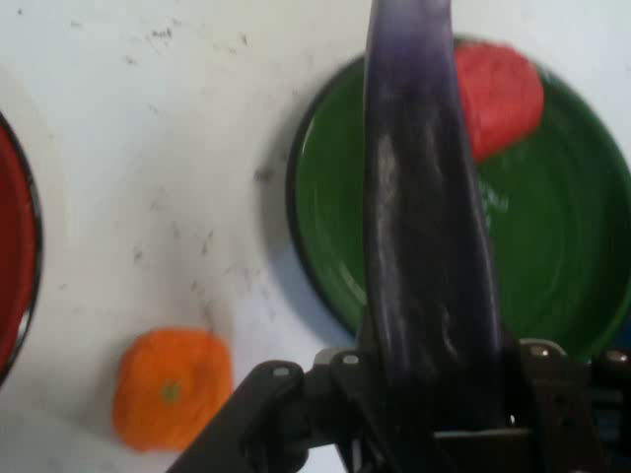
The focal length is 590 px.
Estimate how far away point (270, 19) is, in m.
0.377
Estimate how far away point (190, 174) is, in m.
0.339
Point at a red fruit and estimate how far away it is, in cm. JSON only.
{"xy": [498, 81], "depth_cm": 33.1}
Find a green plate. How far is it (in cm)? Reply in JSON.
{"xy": [557, 189], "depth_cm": 38.3}
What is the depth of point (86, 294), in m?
0.310
